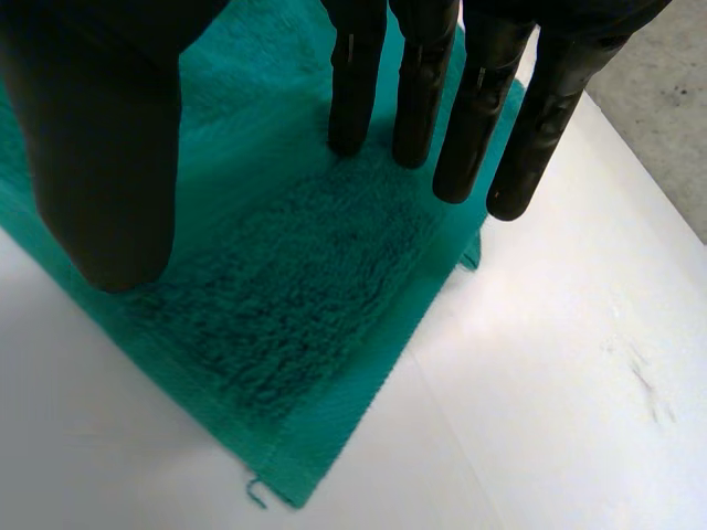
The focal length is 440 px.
(1) I want to know how far the spot at pixel 558,431 is from the spot at pixel 83,438. Use centimeters. Leave out the unit.
Solution: 17.3
(2) I want to know how far the spot at pixel 378,379 is from the spot at pixel 344,222. Use centimeters. Leave out the unit.
Solution: 5.6
(3) I want to know how far the spot at pixel 50,367 is from the spot at pixel 31,395. Use centimeters. Leave out the unit.
Solution: 0.7
(4) Give me the depth of the spot at pixel 413,366. Use centimeters. Leave out the unit.
Solution: 15.5
(5) What's the depth of the spot at pixel 558,431 in this frame (centimeters)? Leave out the unit.
Solution: 18.1
(6) how about the spot at pixel 83,438, is it farther than 20cm from the camera
Solution: no
(7) From where the camera sits, does the spot at pixel 344,222 lie nearer than the spot at pixel 31,395?
Solution: no
(8) Where along the depth axis is the spot at pixel 378,379, counting from the camera (centimeters)? Leave out the unit.
Solution: 14.2
